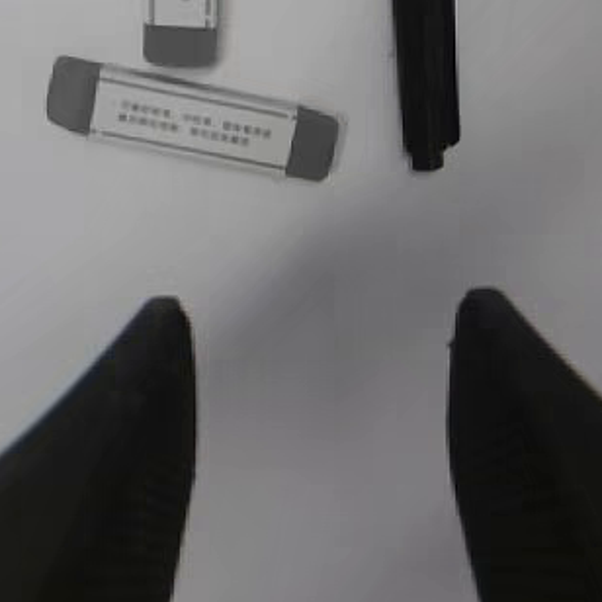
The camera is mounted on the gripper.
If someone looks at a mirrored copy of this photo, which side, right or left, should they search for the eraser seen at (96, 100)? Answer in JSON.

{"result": "right"}

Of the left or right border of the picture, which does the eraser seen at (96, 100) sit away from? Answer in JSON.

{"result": "right"}

